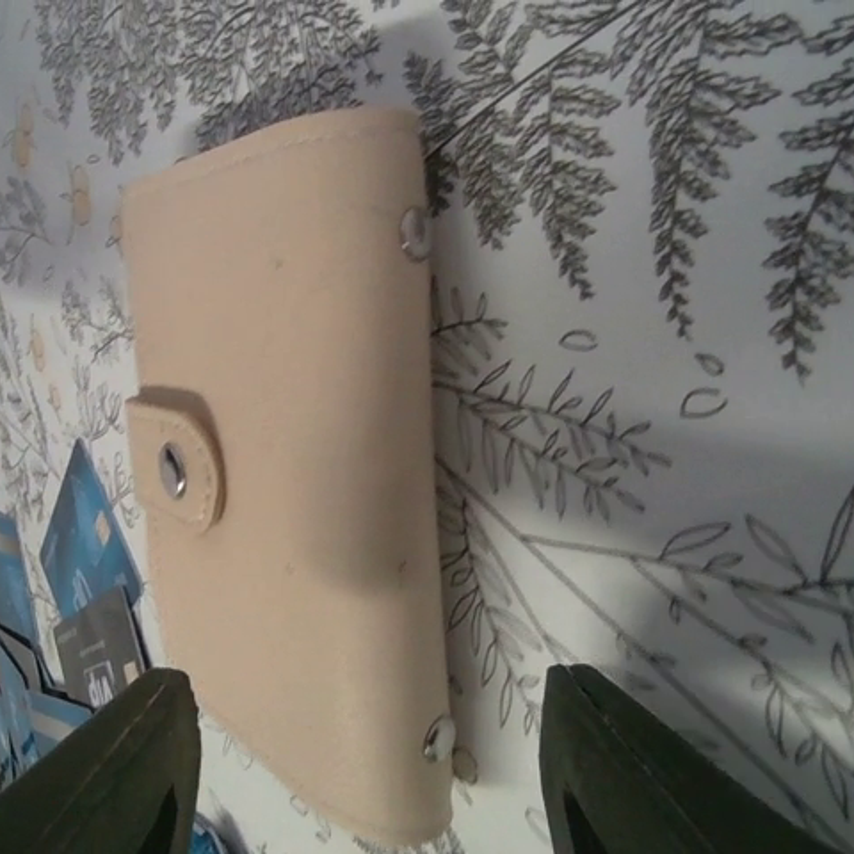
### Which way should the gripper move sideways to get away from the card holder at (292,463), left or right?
Right

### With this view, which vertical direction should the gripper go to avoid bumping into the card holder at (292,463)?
Down

